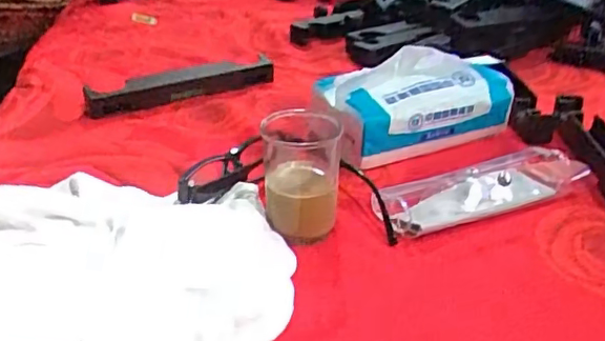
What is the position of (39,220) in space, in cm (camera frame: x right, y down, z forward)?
(-16.9, 3.2, 39.1)

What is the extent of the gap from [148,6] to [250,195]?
0.54 m

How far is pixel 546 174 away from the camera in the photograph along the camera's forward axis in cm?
46.0

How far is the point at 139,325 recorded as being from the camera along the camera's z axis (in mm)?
321

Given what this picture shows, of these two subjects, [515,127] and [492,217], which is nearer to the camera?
[492,217]

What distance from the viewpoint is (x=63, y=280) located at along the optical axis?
351 mm

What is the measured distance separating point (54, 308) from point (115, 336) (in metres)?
0.04

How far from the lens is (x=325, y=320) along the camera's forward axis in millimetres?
347

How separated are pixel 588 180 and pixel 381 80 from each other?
175mm

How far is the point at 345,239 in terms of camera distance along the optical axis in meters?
0.42

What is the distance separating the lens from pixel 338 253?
405 mm

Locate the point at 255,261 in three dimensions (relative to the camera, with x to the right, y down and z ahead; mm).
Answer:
(-28, 54, 365)

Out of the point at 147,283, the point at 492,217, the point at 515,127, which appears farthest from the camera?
the point at 515,127

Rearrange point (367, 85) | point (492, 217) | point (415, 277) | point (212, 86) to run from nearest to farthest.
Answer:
1. point (415, 277)
2. point (492, 217)
3. point (367, 85)
4. point (212, 86)

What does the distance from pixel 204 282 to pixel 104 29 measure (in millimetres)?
552

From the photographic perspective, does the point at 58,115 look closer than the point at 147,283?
No

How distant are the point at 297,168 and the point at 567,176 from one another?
0.21 m

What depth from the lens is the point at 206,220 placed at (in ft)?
1.23

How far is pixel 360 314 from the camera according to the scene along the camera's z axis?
0.35m

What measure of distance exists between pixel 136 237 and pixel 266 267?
0.269 ft

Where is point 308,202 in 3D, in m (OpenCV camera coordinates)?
(0.004, 0.021, 0.393)

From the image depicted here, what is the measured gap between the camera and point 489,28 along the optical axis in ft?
2.21

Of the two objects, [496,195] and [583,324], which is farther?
[496,195]
